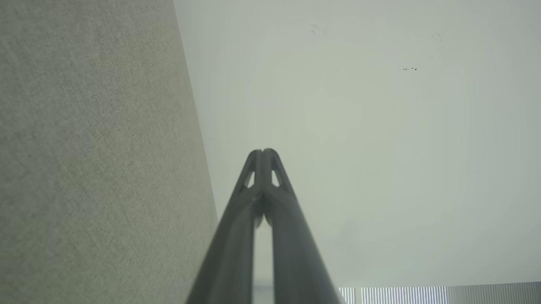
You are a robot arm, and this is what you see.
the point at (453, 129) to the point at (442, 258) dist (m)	0.541
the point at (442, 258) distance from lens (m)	0.911
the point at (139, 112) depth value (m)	0.242
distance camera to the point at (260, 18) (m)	0.533
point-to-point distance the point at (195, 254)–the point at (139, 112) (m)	0.272
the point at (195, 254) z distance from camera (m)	0.407
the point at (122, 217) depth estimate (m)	0.218
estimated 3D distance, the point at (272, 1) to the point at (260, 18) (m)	0.044
